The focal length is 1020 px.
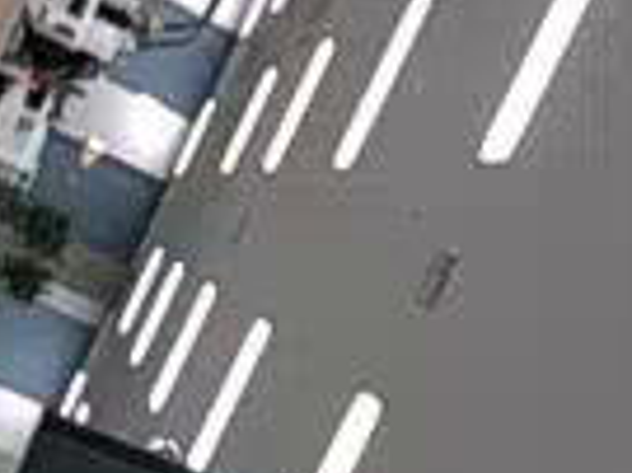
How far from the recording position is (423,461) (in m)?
3.536

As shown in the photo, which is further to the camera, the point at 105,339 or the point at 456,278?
the point at 105,339

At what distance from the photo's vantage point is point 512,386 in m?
3.261

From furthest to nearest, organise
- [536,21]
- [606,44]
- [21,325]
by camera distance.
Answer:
[21,325] → [536,21] → [606,44]

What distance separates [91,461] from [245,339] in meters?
4.382

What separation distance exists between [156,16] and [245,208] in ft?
7.327

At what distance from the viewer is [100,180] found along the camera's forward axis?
856.4 cm

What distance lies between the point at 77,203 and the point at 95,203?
0.160 meters

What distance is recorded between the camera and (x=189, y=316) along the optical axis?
282.99 inches

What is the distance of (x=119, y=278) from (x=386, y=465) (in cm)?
526.5

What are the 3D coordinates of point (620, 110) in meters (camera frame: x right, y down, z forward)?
(0.964, -0.395, 3.495)

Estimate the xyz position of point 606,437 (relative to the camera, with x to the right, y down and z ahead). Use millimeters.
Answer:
(747, 534, 2721)

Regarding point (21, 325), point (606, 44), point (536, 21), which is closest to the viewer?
point (606, 44)

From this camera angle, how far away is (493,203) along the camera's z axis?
13.204ft

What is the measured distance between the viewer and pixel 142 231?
28.533 ft

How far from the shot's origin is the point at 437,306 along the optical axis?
403.5cm

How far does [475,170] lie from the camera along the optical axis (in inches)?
170.05

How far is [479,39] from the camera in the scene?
16.445 ft

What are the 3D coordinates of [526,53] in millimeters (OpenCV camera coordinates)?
(843, -737, 4430)

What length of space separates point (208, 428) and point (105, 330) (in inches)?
117.70

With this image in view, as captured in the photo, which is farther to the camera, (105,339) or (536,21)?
(105,339)

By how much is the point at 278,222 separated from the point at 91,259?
264.1 centimetres
